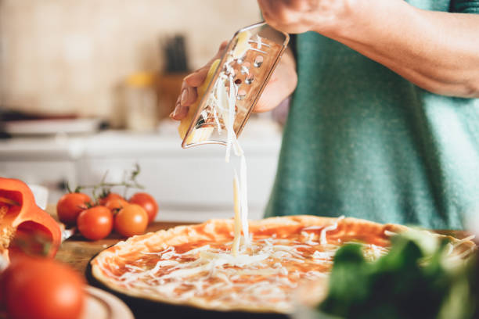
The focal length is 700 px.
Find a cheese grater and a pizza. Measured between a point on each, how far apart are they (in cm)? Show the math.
Cheese grater: at (243, 77), depth: about 62.9 cm
Pizza: at (241, 272), depth: about 59.0 cm
Offset across the image: about 17.1 cm
Depth offset = 62.9 - 59.0 = 3.9 cm
Distance = sqrt(offset across the image^2 + depth offset^2) = sqrt(17.1^2 + 3.9^2) = 17.5 cm
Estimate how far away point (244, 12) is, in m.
1.682
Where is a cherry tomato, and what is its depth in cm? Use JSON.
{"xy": [95, 223], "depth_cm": 69.3}
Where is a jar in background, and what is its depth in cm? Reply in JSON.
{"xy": [141, 102], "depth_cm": 164.4}
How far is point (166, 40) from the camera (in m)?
1.670
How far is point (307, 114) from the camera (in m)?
0.879
